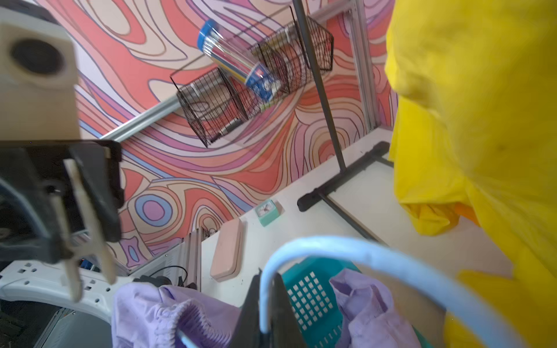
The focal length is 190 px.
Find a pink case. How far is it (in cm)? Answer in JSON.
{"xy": [225, 267], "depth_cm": 47.1}
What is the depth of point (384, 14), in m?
0.516
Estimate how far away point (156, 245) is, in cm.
67.9
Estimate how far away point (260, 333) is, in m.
0.061
